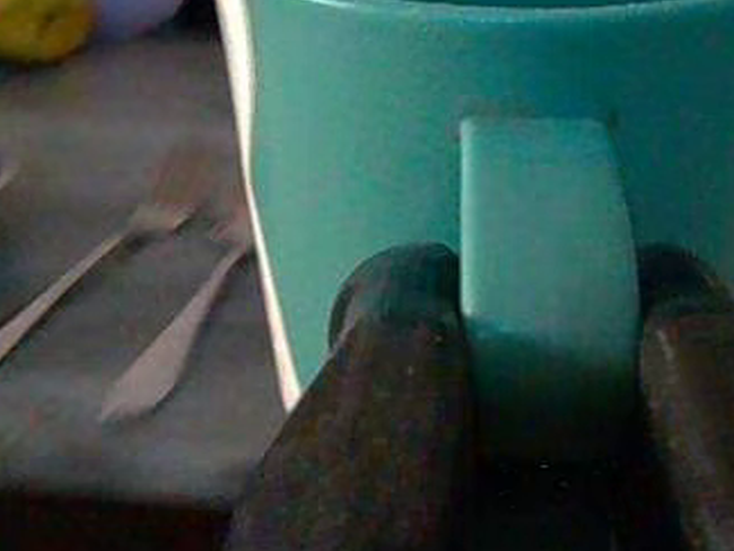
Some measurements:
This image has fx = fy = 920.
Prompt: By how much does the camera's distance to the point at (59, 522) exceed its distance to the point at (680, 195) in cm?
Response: 18.9 cm.

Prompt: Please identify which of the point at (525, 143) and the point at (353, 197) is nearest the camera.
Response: The point at (525, 143).

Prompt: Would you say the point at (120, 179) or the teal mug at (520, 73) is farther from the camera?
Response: The point at (120, 179).

